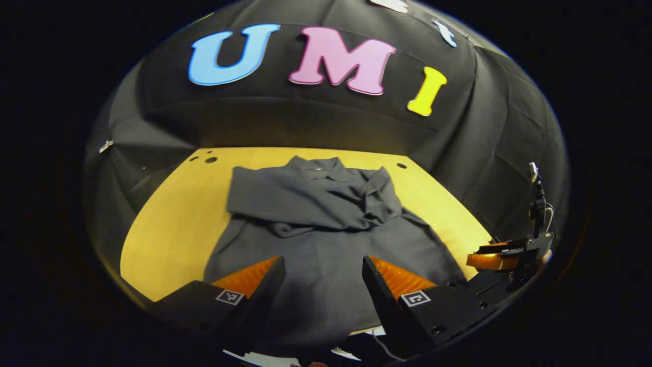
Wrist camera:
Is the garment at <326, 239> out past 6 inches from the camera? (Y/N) Y
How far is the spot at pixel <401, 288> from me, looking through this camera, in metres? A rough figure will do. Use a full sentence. The estimated depth of the spot at pixel <401, 288> from the camera is 0.08 metres.
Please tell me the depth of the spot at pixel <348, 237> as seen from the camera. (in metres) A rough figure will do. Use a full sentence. The spot at pixel <348, 237> is at a depth of 0.32 metres.
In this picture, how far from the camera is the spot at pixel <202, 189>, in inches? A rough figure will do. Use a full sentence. The spot at pixel <202, 189> has a depth from the camera of 15 inches.
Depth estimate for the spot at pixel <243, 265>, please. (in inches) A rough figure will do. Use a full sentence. The spot at pixel <243, 265> sits 9 inches from the camera.
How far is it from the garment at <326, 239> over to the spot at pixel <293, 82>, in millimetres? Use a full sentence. A string stretched from the garment at <326, 239> to the spot at pixel <293, 82> would measure 563 millimetres.
